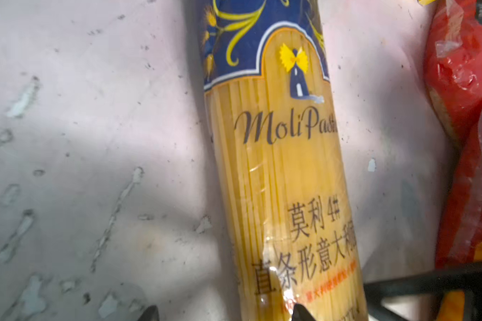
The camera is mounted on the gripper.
If this photo were cut into a left photo and a right photo, which one, left or right, would the red spaghetti pack at pixel <476, 63> mostly be missing from?
left
To put the red spaghetti pack at pixel <476, 63> on the opposite side of the yellow PASTATIME spaghetti pack at pixel <259, 28> in the camera's view, should it be moved right or left?
left
Rebuilding this photo as paper cutout layers, should the red spaghetti pack at pixel <476, 63> be placed behind the yellow PASTATIME spaghetti pack at pixel <259, 28>?
yes
First claim: the red spaghetti pack at pixel <476, 63> is nearer the camera than the yellow PASTATIME spaghetti pack at pixel <259, 28>. Second claim: the yellow PASTATIME spaghetti pack at pixel <259, 28> is nearer the camera than the red spaghetti pack at pixel <476, 63>. Which is true, the first claim or the second claim?
the second claim
